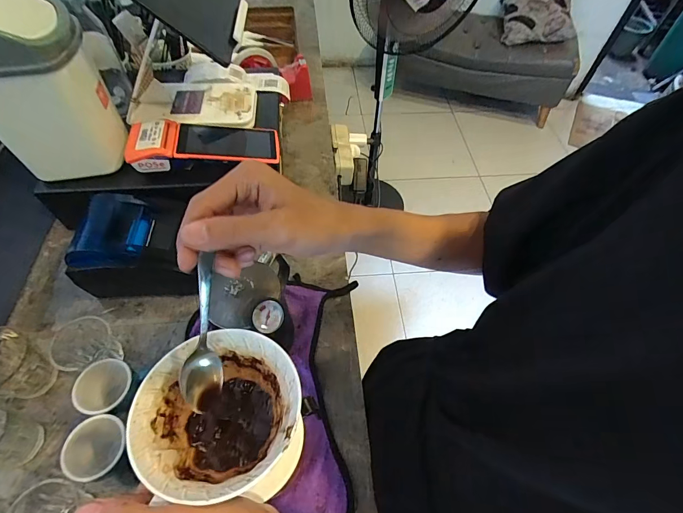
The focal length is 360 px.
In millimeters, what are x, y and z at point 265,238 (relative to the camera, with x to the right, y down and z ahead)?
(-49, -11, 229)

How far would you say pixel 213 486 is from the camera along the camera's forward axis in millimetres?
224

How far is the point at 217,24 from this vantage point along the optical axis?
1.984ft

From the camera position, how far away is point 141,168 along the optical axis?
52.5 cm

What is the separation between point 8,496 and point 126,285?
0.862ft

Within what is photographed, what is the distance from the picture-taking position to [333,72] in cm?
245.4

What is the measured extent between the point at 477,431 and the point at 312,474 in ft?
0.759

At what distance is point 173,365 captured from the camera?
27.1 cm

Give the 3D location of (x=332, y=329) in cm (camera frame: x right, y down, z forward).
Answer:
(-1.4, 10.7, 52.8)

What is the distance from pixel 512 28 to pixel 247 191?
2.403 m

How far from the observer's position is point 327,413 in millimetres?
463

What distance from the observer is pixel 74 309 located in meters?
0.533

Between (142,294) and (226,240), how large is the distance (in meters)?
0.396

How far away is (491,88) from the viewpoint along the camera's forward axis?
2171 millimetres

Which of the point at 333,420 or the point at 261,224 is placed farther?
the point at 333,420

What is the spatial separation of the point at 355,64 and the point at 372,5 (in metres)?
1.644

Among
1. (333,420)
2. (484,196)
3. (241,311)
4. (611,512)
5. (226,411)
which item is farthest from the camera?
(484,196)

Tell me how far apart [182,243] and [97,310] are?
0.429 m

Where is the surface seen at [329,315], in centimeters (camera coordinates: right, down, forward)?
(-1.8, 8.9, 53.9)

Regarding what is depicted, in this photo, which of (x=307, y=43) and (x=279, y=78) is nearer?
(x=279, y=78)

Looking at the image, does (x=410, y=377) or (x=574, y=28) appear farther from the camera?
(x=574, y=28)

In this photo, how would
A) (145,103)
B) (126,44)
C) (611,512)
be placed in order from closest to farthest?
(611,512) → (145,103) → (126,44)

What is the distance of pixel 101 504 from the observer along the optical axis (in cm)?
20.1
